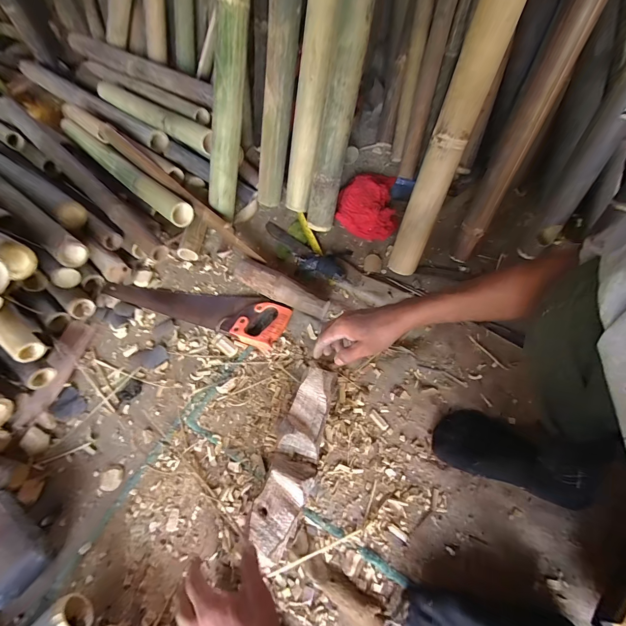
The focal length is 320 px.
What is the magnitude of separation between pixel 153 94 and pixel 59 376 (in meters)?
0.91

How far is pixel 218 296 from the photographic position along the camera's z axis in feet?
2.66

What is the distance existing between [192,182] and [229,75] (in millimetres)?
337

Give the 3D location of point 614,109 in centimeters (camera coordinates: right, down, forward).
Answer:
(55.4, -37.4, 58.3)

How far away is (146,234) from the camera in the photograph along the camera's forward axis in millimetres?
806

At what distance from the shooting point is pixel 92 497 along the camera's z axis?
59.9 centimetres

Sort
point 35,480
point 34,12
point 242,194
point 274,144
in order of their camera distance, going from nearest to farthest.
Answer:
point 35,480 < point 274,144 < point 242,194 < point 34,12

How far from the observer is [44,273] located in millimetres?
761

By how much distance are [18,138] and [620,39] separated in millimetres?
1704

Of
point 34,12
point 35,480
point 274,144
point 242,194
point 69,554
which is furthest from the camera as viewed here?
point 34,12

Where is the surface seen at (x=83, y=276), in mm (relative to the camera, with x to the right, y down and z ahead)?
(-587, -94, 811)

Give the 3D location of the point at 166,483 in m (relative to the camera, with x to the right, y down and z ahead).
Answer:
(-0.278, 0.323, 0.601)

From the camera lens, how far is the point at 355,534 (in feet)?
1.77

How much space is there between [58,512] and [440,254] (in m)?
0.99

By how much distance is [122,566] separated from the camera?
539 mm

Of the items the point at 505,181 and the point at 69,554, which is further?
the point at 505,181

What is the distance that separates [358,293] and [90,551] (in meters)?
0.72

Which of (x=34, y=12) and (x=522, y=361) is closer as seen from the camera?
(x=522, y=361)

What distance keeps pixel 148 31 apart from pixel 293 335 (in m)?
1.34

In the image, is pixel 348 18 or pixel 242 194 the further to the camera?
pixel 242 194

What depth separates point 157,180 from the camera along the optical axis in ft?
2.87

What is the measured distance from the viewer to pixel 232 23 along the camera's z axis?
65.4 centimetres

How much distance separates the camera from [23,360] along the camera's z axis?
58.9 cm
